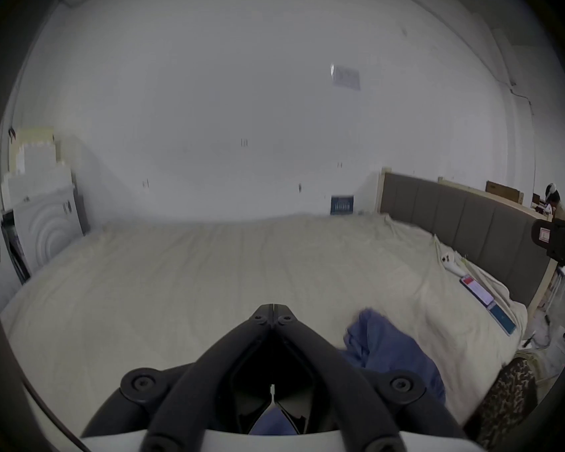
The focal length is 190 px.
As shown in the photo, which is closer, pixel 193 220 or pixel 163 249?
pixel 163 249

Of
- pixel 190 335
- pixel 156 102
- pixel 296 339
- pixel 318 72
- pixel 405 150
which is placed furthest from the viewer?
pixel 405 150

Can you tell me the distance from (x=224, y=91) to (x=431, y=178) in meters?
1.813

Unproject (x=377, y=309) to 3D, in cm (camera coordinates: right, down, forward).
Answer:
(25.2, 22.1, 43.0)

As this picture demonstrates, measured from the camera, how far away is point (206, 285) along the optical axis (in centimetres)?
50.1

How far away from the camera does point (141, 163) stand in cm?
90.6

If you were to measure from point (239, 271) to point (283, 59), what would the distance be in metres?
1.214

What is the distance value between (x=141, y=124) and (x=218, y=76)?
1.828ft

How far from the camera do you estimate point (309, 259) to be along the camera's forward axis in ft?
2.192

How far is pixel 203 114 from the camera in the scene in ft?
2.953

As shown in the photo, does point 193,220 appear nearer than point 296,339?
No

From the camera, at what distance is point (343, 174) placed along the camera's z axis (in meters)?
1.196

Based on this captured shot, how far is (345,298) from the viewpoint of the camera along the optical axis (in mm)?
478

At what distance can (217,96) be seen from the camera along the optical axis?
87.8cm

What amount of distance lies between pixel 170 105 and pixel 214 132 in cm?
34.0

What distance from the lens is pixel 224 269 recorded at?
59.2 cm

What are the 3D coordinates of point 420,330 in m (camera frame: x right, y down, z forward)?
(0.351, 0.262, 0.343)

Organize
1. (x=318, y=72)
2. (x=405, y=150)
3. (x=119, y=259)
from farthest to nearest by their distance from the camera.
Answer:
(x=405, y=150)
(x=318, y=72)
(x=119, y=259)

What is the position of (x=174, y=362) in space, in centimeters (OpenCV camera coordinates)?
(-20.8, 27.0, 26.6)

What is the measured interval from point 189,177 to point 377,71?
153.1 cm

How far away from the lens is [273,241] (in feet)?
2.663

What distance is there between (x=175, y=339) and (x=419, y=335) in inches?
22.39

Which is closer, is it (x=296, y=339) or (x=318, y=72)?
(x=296, y=339)
